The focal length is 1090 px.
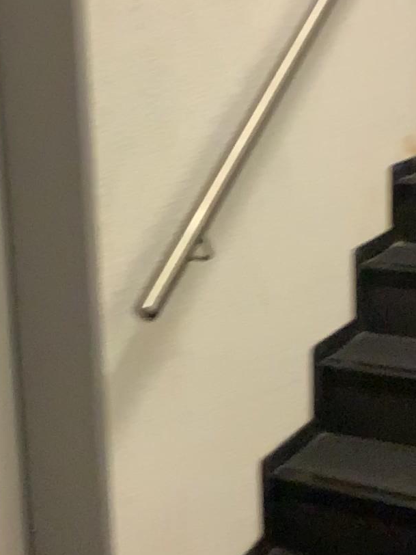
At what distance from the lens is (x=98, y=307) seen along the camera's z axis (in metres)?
1.72

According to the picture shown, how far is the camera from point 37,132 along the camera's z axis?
158 centimetres

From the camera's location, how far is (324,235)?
2.56m

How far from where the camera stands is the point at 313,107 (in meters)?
2.42

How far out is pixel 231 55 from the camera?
2.05 meters

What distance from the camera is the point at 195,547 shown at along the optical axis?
211 centimetres

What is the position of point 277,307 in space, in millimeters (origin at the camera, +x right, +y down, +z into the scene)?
(149, 63, 2352)

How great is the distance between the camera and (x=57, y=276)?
5.38ft

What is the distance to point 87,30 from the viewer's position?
1.60m

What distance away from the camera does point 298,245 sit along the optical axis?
2429 millimetres

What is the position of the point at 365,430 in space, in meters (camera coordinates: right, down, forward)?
(0.35, 0.34, 2.47)
